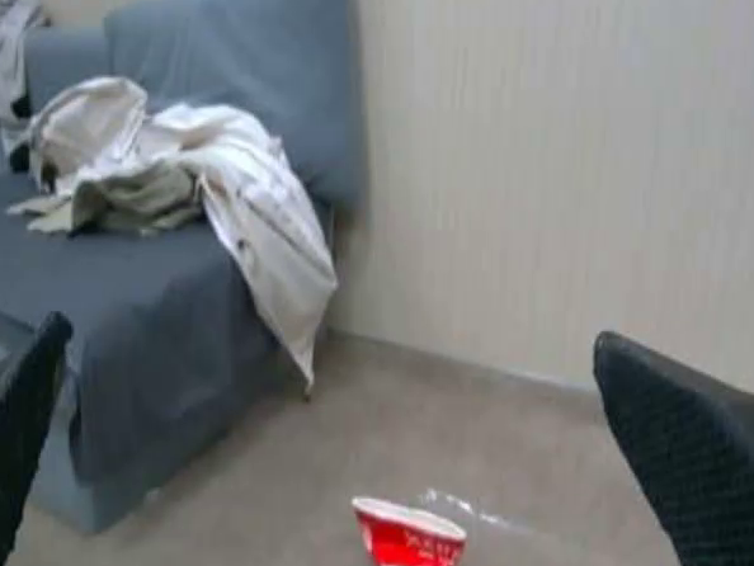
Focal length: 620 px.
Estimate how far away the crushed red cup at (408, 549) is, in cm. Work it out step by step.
Physical span ~ 12.8 cm
Edges: (363, 538), (457, 561)
Span in pixels = sqrt((457 - 363)**2 + (561 - 538)**2) = 97 px
Distance = focal length * physical span / span in pixels = 620 * 12.8 / 97 = 81.8 cm
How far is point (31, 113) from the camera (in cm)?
164.9
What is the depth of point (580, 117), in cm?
111.8
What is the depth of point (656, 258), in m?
1.112
